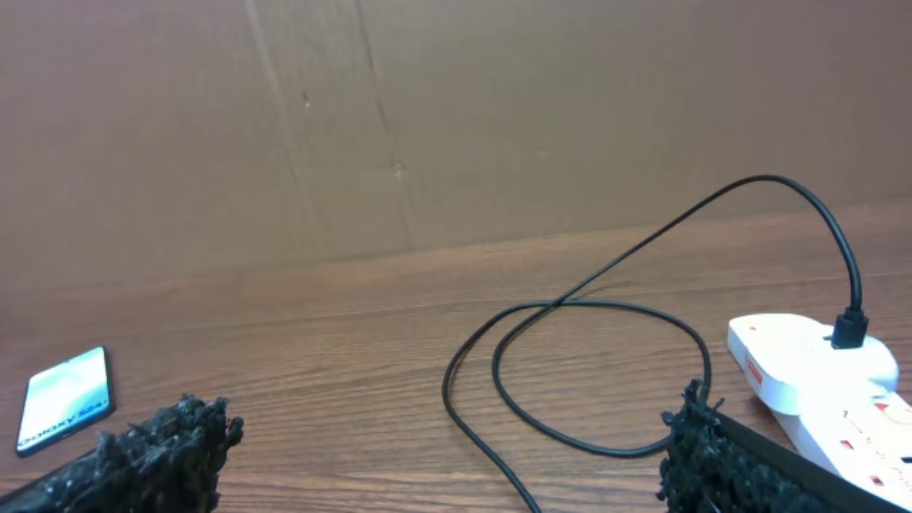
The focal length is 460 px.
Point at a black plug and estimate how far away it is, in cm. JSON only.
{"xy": [850, 329], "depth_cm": 26.2}
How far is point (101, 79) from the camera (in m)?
0.629
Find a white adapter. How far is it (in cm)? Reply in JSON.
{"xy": [824, 386], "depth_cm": 26.0}
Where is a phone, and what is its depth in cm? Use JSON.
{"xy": [67, 392], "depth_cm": 47.0}
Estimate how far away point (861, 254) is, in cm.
45.1
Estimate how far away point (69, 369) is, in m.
0.512
